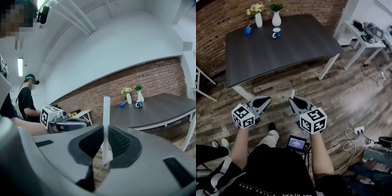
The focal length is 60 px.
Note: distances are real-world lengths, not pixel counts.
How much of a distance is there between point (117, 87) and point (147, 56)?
2.815ft

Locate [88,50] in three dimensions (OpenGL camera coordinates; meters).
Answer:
(-0.270, 1.191, -1.203)

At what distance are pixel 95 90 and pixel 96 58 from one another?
2.449 feet

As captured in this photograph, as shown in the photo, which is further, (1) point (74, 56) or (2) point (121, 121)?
(1) point (74, 56)

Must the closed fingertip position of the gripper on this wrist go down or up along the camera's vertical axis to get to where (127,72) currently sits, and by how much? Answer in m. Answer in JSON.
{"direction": "up", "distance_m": 0.568}

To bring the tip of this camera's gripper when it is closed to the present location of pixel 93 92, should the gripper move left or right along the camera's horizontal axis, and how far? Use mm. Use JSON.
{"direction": "left", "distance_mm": 122}

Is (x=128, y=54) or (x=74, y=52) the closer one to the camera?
(x=128, y=54)

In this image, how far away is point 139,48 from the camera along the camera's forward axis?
694 millimetres

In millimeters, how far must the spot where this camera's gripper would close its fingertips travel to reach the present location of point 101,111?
1376

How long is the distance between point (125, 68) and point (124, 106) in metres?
0.713

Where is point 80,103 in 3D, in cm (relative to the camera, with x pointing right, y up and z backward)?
(-55.0, -15.9, -177.5)

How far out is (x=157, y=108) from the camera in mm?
416

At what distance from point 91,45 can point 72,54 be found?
0.690 m

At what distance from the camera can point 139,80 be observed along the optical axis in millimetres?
915

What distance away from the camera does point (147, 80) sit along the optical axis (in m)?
0.837

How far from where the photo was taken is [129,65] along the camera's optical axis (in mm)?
859

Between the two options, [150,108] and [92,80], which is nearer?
[150,108]

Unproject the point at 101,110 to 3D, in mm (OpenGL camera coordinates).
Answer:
(88, -324, -1439)

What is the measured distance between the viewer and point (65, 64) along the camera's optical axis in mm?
1670

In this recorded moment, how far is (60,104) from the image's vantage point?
2.470 metres

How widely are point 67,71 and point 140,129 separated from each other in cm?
214.1

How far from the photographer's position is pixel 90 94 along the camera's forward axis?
1.533m

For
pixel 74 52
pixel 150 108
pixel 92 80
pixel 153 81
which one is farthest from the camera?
pixel 74 52

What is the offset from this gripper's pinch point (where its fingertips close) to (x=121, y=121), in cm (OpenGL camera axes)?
(21.5, -18.5, -41.2)

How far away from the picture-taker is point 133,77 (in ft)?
3.169

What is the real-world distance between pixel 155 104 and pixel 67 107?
8.384ft

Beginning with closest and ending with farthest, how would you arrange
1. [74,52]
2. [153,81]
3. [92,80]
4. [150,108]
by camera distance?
[150,108] < [153,81] < [92,80] < [74,52]
